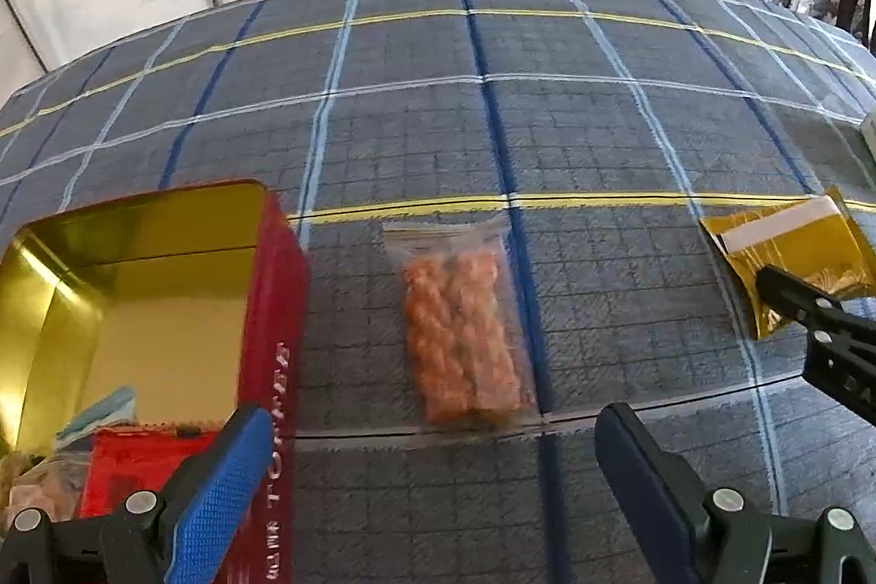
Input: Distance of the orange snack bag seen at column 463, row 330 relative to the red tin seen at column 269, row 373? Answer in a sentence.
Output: A straight line from the red tin seen at column 269, row 373 to the orange snack bag seen at column 463, row 330 would be 7.1cm long.
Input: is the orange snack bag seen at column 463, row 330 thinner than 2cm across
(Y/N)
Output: N
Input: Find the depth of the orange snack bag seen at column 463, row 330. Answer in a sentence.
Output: Seen from the camera, the orange snack bag seen at column 463, row 330 lies at a depth of 16.4cm.
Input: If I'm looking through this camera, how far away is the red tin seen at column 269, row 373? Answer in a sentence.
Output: The depth of the red tin seen at column 269, row 373 is 14.3cm.
